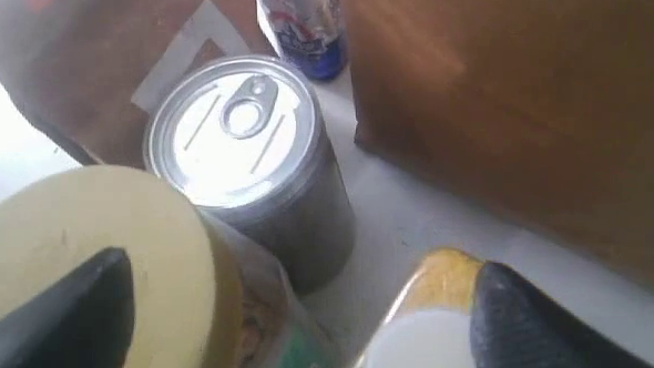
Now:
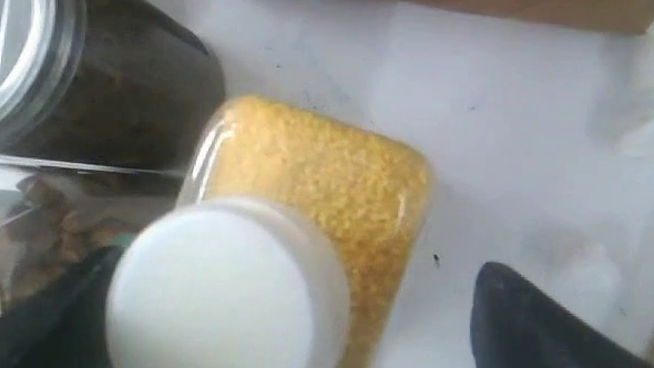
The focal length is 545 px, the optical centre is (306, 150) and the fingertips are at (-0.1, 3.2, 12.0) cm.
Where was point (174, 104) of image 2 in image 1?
[328, 242]
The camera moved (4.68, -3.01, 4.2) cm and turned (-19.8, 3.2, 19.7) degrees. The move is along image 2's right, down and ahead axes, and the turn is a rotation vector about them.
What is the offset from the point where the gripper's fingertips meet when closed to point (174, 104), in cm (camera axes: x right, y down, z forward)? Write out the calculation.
In image 1: (328, 242)
Lens distortion: small
With the camera's turn undone = (328, 242) rotated by (19.8, -3.2, -19.7) degrees = (295, 48)
Parallax in x = 295 − 174 = 121 px
Pixels from centre = 295 − 306 = -11 px
Depth = (focal length × move right − pixels from centre × move ahead) ÷ parallax = (545 × 4.68 − (-11) × 4.2) ÷ 121 = (2550.6 − (-46.2)) ÷ 121 = 2596.8 ÷ 121 = 21.5 cm
Right of the camera = (x − centre x) × depth ÷ focal length = (174 − 306) × 21.5 ÷ 545 = -5.2 cm
Down from the camera = (y − centre y) × depth ÷ focal length = (104 − 150) × 21.5 ÷ 545 = -1.8 cm
Offset = (right, down, depth) − fingertips = (-5.2, -1.8, 21.5) − (-0.1, 3.2, 12.0) = (-5.1, -5.0, 9.5) cm
Between the fingers? no
